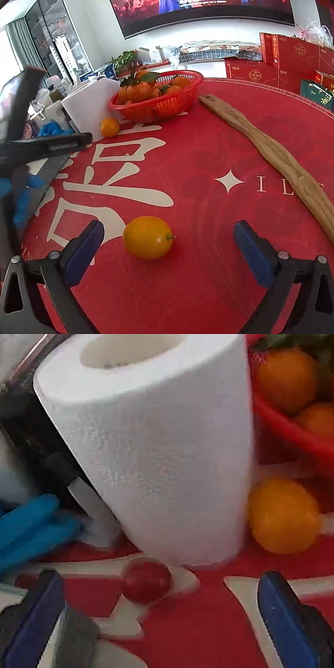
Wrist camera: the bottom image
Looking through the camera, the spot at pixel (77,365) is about 10.0 centimeters away.
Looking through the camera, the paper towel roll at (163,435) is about 9.7 centimeters away.
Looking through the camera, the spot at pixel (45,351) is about 15.1 centimeters away.
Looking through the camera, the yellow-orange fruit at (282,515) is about 13.0 centimeters away.
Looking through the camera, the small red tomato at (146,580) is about 13.8 centimeters away.
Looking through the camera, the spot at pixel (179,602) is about 14.6 centimeters away.
